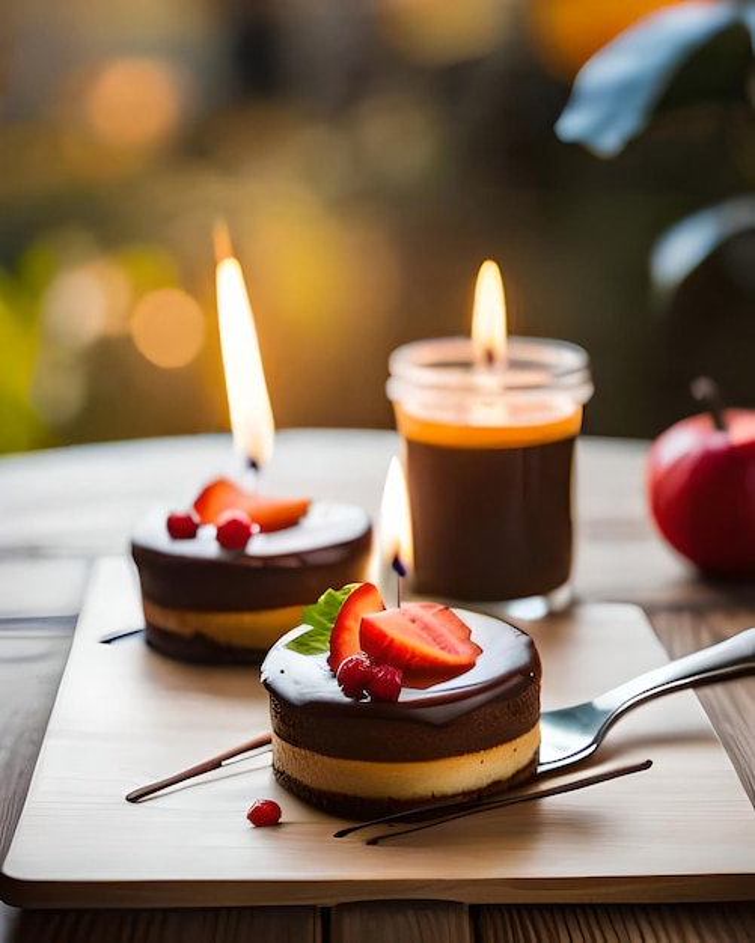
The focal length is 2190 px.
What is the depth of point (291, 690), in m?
0.59
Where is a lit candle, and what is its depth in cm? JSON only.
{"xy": [490, 458], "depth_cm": 73.2}
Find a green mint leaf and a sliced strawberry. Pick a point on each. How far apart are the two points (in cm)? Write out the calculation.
Green mint leaf: pixel (320, 621), depth ≈ 61.8 cm
Sliced strawberry: pixel (419, 642), depth ≈ 59.0 cm
Offset in the image plane ≈ 2.8 cm
Depth offset = 61.8 − 59.0 = 2.8 cm
Straight-line distance = √(offset in the image plane² + depth offset²) = √(2.8² + 2.8²) = 4.0 cm
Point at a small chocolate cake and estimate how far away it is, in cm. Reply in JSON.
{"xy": [407, 728], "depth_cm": 57.8}
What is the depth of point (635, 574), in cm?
78.2
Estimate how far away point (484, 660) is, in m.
0.60
